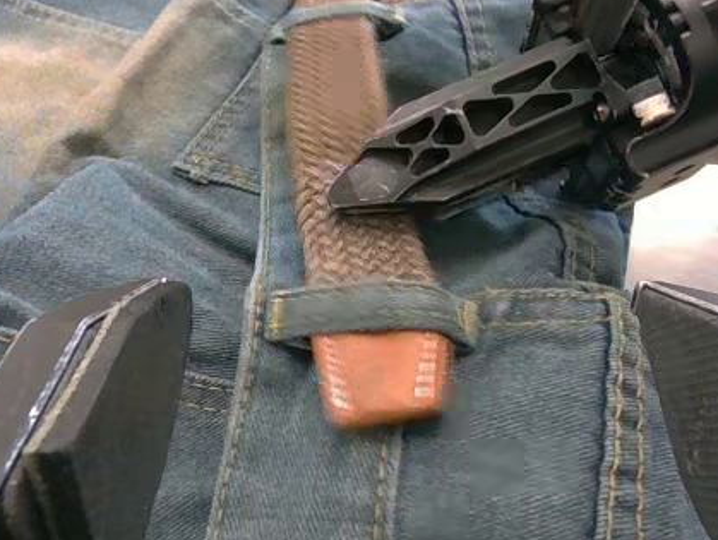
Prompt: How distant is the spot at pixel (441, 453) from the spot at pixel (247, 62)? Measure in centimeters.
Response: roughly 16.2 cm

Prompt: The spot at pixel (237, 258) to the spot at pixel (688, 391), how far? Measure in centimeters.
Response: Around 12.9 cm, point to point.

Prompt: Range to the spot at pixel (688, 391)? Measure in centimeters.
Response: 8.8 cm, roughly.

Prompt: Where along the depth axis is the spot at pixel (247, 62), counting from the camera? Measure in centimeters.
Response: 24.7 cm, roughly.

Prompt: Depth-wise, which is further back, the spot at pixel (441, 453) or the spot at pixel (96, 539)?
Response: the spot at pixel (441, 453)

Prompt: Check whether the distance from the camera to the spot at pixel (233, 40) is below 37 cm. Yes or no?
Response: Yes.

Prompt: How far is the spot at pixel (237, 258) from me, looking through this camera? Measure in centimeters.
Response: 19.0 cm, roughly.

